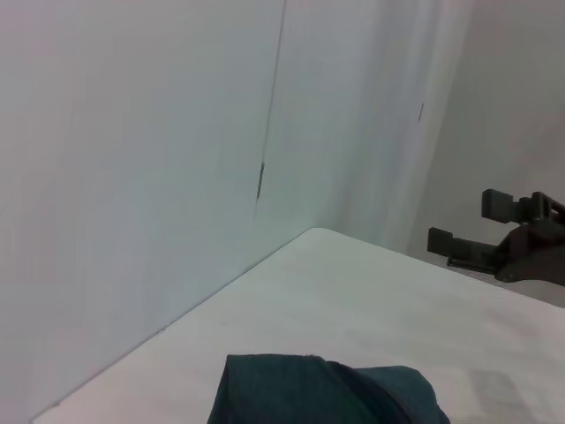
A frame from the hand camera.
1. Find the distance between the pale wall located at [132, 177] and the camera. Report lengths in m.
Approximately 0.424 meters.
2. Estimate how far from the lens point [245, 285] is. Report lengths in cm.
Approximately 65.0 centimeters.
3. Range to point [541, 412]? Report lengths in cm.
Approximately 53.1 centimeters.
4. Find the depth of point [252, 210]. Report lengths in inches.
Approximately 25.0 inches.
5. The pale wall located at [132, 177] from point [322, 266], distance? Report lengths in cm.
Approximately 36.9 centimeters.
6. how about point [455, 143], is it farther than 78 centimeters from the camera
Yes.
